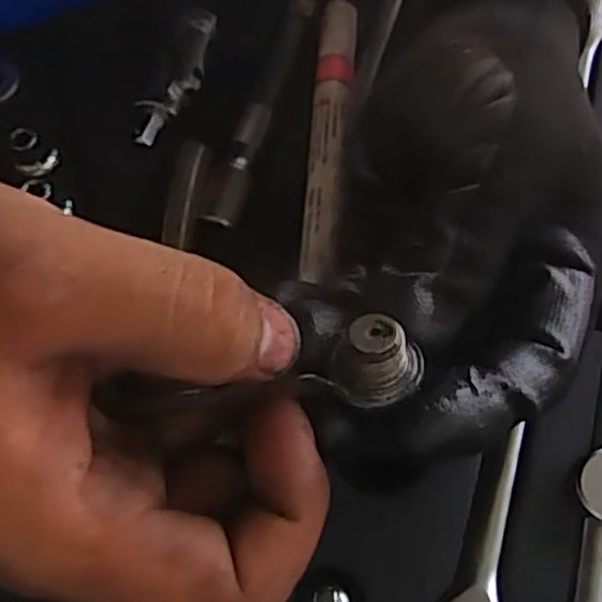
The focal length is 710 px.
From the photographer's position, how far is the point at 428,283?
0.553ft

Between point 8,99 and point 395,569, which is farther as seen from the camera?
point 8,99

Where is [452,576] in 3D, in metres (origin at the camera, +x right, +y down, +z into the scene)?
(0.046, 0.084, 0.203)

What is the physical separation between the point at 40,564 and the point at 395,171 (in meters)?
0.15

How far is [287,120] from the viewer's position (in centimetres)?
29.5

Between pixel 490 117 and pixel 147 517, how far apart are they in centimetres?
12.6

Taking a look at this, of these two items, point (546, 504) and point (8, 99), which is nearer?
point (546, 504)

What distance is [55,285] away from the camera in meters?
0.14

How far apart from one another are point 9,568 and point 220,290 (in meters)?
0.07

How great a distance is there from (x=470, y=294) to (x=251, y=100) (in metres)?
0.16

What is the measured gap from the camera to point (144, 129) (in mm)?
297

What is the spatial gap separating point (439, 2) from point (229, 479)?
0.536 feet

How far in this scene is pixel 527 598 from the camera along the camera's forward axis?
196mm

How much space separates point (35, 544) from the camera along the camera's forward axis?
0.14m

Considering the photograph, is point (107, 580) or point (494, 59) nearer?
point (107, 580)

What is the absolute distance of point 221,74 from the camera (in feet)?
1.01

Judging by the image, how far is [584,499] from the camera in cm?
19.9

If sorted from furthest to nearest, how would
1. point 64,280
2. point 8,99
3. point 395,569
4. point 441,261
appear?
point 8,99
point 395,569
point 441,261
point 64,280

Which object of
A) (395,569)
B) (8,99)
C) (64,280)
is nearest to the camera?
(64,280)

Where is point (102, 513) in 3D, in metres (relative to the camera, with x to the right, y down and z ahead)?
(-0.038, 0.041, 0.140)

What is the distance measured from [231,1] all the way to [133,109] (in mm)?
68

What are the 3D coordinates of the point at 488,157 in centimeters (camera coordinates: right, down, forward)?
(4.8, -3.6, 17.9)

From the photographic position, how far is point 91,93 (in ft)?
1.00
